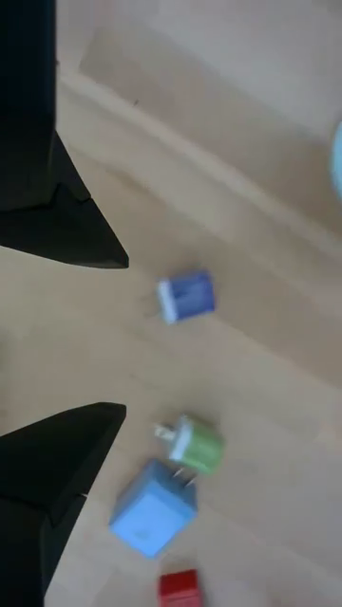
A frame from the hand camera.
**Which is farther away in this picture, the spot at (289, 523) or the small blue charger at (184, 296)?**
The spot at (289, 523)

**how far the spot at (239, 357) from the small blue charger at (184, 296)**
About 0.07 metres

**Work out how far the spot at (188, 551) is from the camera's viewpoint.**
About 0.26 metres

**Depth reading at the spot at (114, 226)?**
About 0.22 metres

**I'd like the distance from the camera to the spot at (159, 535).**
About 0.23 metres

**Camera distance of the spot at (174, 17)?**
About 0.20 metres

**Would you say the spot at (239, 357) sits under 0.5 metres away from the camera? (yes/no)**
Yes

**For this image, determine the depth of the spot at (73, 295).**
About 0.23 metres

